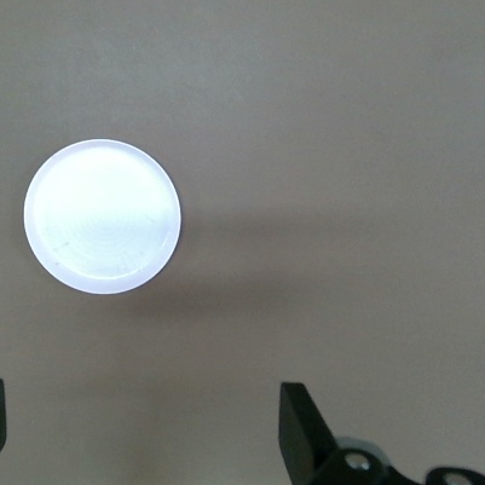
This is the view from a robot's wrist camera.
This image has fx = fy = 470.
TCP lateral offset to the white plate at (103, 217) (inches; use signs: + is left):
3
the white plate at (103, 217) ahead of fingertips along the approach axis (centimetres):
40
